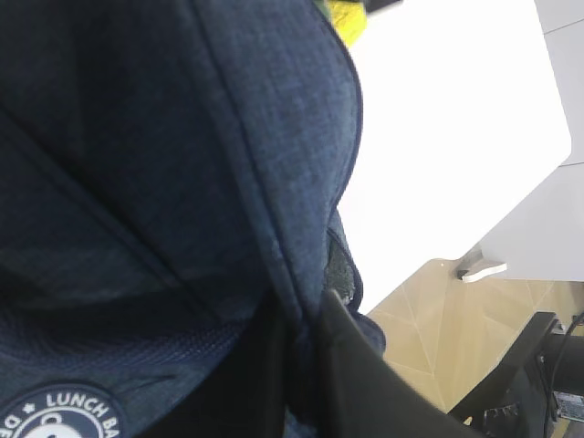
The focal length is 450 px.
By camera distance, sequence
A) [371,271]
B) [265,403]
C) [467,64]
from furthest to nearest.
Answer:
[467,64], [371,271], [265,403]

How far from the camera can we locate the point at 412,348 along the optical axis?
65.39 inches

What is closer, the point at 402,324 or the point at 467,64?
the point at 467,64

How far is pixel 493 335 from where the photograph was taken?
199.1cm

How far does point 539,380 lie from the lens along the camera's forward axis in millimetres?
558

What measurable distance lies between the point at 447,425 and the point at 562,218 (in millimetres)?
1625

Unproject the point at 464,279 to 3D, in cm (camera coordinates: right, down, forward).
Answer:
(72.9, 32.0, 190.6)

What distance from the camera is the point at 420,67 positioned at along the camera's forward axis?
1.589 ft

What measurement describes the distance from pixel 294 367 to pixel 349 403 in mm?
28

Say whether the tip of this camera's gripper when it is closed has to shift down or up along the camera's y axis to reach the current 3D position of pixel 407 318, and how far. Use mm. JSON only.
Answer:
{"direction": "down", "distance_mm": 388}

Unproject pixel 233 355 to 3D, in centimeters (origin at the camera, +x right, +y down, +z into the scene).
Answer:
(-1.1, 2.8, 8.5)

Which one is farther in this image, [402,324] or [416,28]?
[402,324]

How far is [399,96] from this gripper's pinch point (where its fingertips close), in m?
0.38

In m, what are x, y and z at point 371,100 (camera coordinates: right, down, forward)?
(0.075, -0.098, 0.427)

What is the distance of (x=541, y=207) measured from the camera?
4.912 feet

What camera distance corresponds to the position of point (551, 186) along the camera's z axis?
4.706ft

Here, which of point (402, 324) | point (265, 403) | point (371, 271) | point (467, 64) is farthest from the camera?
point (402, 324)

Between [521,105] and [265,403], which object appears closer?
[265,403]

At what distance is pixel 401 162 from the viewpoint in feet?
1.46

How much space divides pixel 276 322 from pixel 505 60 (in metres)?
0.63

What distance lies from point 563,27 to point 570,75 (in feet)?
0.41

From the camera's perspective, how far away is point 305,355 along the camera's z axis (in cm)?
9.5

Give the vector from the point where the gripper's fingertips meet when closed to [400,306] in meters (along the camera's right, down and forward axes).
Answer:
(0.390, 0.337, 1.522)

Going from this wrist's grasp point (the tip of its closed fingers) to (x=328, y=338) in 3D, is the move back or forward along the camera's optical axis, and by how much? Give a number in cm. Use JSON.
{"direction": "back", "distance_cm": 2.9}

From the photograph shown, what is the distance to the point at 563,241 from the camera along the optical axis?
1485 millimetres

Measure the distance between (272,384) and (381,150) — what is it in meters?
0.37

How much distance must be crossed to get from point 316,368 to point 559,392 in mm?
596
